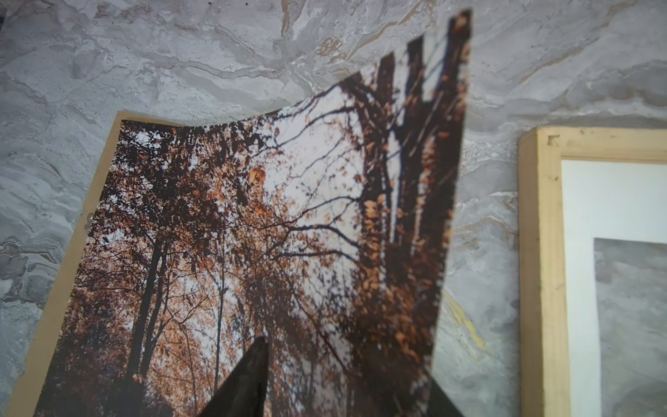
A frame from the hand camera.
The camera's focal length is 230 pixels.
Checking: how far is the spot at pixel (x=461, y=348) from my camera right now? Use cm.
=> Close to 16.4 cm.
Checking: how far is the spot at pixel (x=130, y=199) from my camera right now? Use cm.
=> Close to 21.3 cm.
Checking: how far is the spot at pixel (x=109, y=284) from my camera right now? Use cm.
=> Close to 20.0 cm.
Checking: how far is the spot at pixel (x=52, y=348) from my camera right now? Use cm.
=> Close to 20.4 cm.
